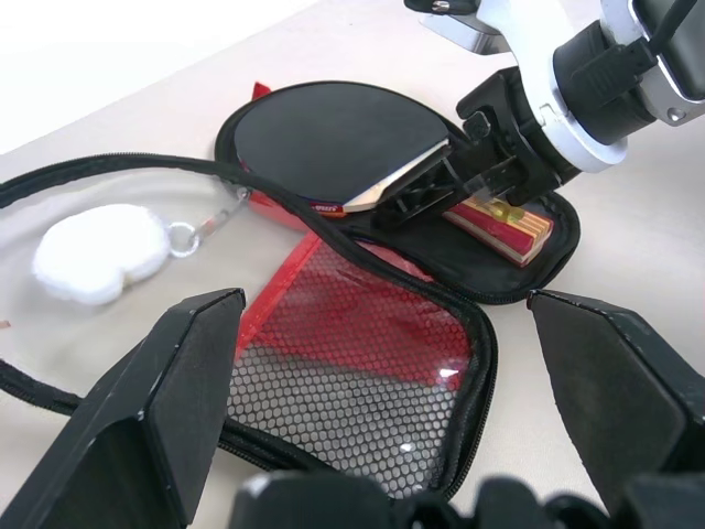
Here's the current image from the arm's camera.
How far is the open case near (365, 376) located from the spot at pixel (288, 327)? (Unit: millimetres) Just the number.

47

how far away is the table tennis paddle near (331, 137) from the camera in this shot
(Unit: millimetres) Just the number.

336

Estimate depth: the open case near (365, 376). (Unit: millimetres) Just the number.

209

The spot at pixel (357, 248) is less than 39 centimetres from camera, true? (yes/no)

Yes

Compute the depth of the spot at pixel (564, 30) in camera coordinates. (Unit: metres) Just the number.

0.19

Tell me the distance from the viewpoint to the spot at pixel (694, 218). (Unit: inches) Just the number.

13

